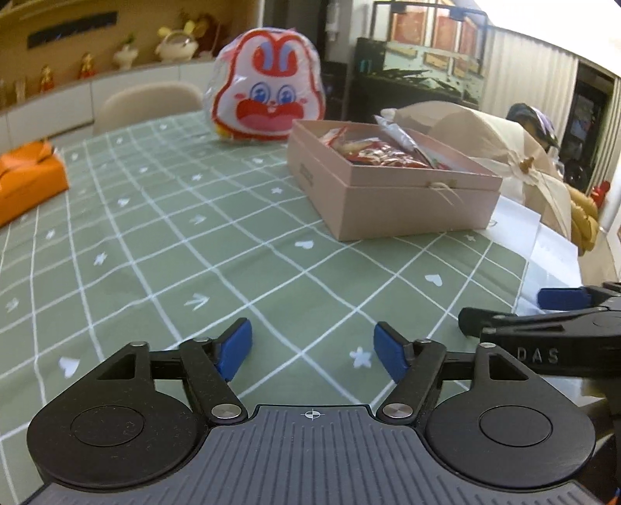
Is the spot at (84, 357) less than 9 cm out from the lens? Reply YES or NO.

NO

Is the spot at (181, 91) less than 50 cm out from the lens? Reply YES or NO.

NO

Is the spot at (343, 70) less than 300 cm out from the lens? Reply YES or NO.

YES

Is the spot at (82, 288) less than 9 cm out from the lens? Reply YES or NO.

NO

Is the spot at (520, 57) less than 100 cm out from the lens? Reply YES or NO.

NO

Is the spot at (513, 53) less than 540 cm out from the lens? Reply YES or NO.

YES

